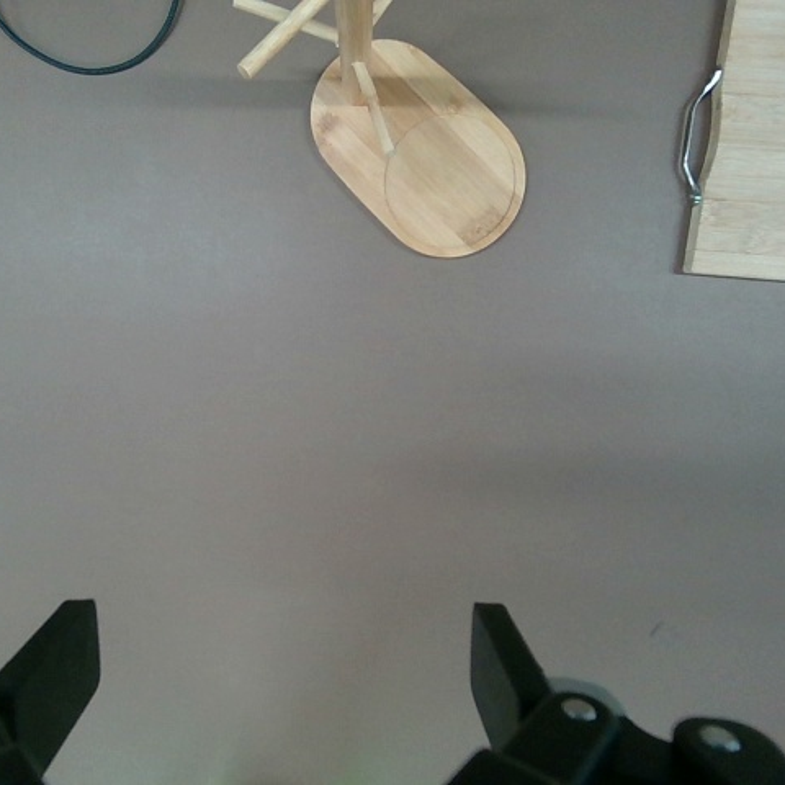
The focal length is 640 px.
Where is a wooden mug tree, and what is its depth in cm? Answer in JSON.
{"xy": [419, 148], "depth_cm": 57.6}
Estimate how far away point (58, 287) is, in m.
0.62
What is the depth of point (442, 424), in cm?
62.5
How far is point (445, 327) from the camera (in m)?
0.61
